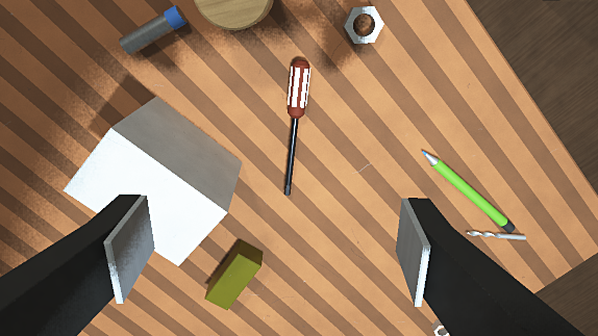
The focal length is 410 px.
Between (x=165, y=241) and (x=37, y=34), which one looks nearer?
(x=165, y=241)

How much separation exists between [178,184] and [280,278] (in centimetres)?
18.0

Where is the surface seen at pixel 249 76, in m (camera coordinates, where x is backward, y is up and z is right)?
(-0.327, 0.073, -0.039)

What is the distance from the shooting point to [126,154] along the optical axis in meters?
0.250

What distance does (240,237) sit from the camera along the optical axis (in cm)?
38.1

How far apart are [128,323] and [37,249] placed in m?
0.109

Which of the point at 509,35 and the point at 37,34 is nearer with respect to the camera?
the point at 37,34

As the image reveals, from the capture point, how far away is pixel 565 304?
4.136ft

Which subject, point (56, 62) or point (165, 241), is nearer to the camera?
point (165, 241)

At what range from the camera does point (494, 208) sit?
14.51 inches

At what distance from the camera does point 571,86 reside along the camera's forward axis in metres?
1.007

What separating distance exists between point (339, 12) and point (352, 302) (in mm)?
273

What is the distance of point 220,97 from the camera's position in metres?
0.332

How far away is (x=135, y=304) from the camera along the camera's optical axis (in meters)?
0.406

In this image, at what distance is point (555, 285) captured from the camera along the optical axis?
1.233 m

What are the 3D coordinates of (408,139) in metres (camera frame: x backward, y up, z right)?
(-0.350, 0.024, 0.094)

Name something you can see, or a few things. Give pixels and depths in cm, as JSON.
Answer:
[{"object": "box", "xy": [164, 172], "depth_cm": 25.5}, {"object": "battery", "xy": [153, 30], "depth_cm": 29.9}, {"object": "screwdriver", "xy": [296, 110], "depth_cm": 32.3}, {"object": "nut", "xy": [374, 27], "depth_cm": 30.3}, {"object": "block", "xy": [233, 275], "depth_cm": 36.7}, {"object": "pen", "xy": [469, 192], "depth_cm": 36.0}]

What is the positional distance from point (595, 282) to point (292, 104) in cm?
134.4
